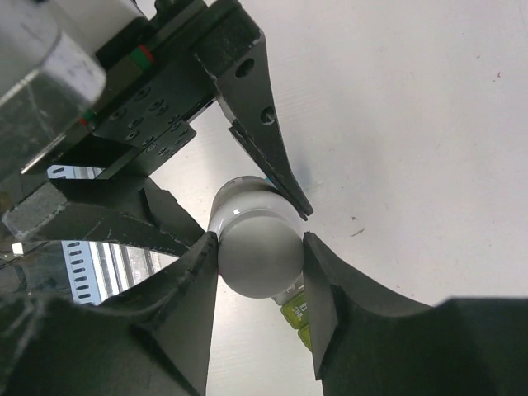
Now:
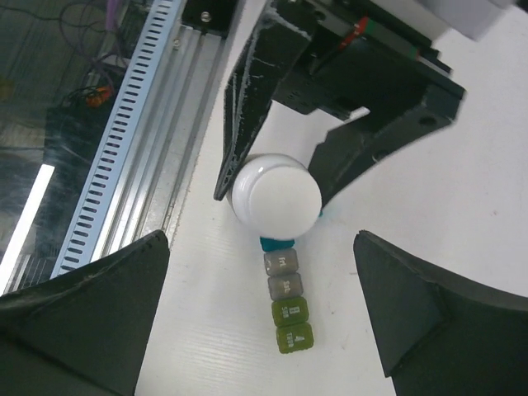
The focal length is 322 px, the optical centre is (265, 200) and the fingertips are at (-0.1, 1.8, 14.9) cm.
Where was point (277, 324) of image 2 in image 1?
[295, 327]
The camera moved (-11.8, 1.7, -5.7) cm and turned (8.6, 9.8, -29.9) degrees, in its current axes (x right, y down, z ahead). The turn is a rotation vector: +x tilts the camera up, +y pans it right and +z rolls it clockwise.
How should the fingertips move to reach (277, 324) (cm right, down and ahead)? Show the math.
Same point in image 1: (295, 327)
Lens distortion: small
Without the rotation = (295, 327) rotated by (-8.6, -9.8, 29.9) degrees = (155, 371)
Disparity in x = 155 - 277 = -122 px
Pixels from centre = 155 - 265 = -110 px
Depth = (focal length * move right - pixels from centre * move ahead) / disparity = (322 * (-11.8) - (-110) * (-5.7)) / (-122) = (-3799.6 - 627) / (-122) = -4426.6 / (-122) = 36.3 cm
Right of the camera = (x - centre x) * depth / focal length = (277 - 265) * 36.3 / 322 = 1.4 cm
Down from the camera = (y - centre y) * depth / focal length = (324 - 200) * 36.3 / 322 = 14.0 cm
From the fingertips = (right, down, depth) - fingertips = (1.4, 14.0, 36.3) - (-0.1, 1.8, 14.9) = (1.5, 12.2, 21.4) cm
Between the fingers? no
